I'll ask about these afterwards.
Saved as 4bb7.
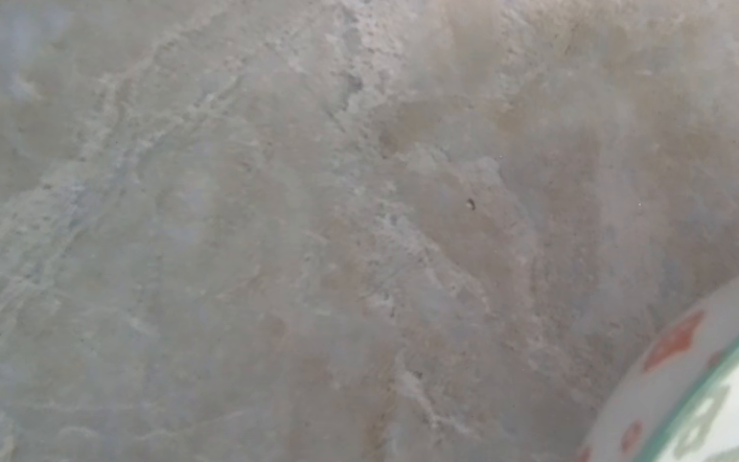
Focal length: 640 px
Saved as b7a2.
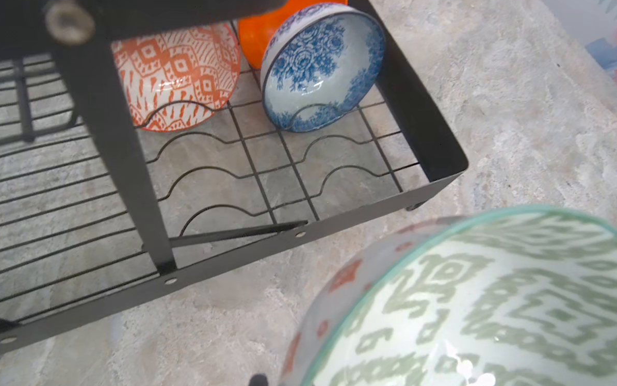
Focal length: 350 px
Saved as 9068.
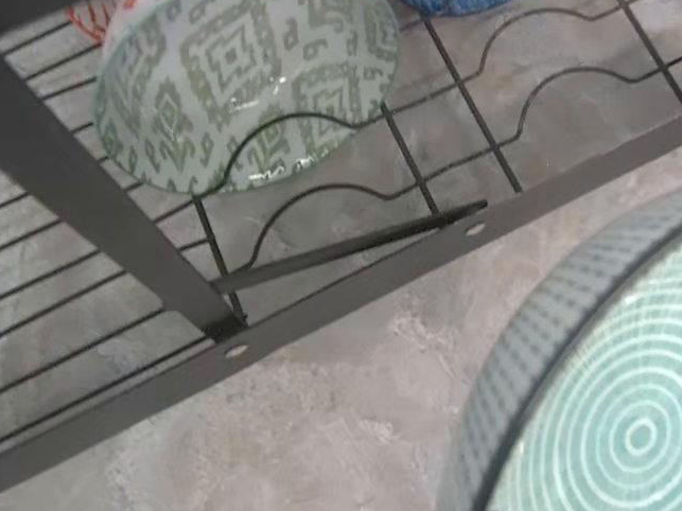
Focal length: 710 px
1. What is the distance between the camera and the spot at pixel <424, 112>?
Roughly 13.1 in from the viewpoint.
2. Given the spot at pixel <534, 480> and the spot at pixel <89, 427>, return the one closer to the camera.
the spot at pixel <534, 480>
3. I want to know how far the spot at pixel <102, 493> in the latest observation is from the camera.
12.5 in or so.
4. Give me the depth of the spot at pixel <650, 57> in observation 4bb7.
The camera is 4.9 in from the spot at pixel <650, 57> in observation 4bb7.
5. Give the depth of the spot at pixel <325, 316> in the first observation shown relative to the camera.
Roughly 5.0 in.
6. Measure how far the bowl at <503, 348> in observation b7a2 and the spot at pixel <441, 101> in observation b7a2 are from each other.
That's roughly 13.1 in.
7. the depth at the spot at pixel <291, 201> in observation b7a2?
I'd say 12.6 in.
